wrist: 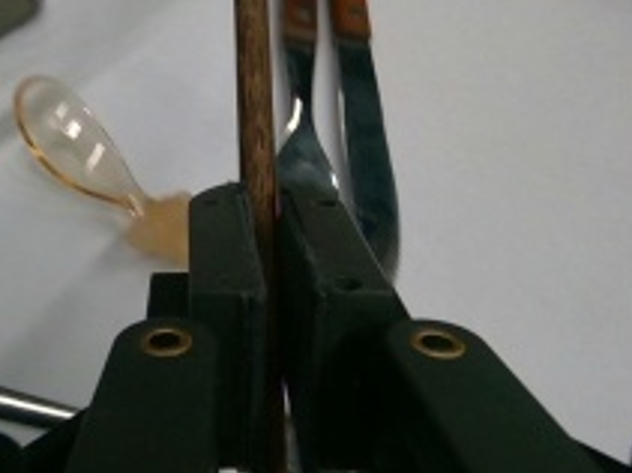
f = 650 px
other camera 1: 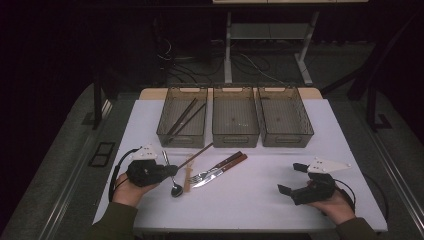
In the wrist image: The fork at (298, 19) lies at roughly 23 cm from the camera.
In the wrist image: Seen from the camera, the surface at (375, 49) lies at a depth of 25 cm.
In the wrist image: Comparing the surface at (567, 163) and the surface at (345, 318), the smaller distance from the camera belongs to the surface at (345, 318).
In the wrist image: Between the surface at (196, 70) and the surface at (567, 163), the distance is 13 cm.
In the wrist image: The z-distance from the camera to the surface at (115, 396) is 6 cm.
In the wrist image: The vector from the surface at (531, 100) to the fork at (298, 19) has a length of 9 cm.
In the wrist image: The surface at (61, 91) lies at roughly 19 cm from the camera.
